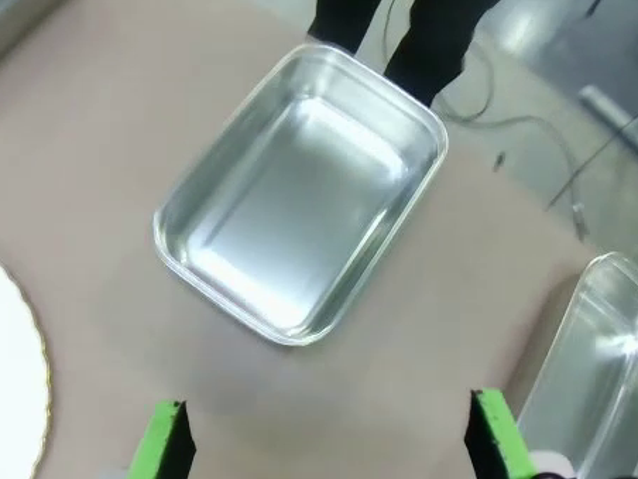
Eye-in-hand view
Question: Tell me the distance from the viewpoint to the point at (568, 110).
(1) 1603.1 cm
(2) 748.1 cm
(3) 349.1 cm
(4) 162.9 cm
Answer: 4

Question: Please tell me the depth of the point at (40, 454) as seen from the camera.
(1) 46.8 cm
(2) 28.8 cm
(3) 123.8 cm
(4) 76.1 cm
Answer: 2

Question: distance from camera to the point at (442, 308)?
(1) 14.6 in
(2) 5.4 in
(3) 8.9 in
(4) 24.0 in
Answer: 1

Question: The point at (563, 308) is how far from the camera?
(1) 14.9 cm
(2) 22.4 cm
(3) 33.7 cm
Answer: 3

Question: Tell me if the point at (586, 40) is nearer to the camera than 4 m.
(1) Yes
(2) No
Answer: 1

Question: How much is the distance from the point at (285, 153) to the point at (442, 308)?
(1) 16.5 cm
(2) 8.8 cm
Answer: 1

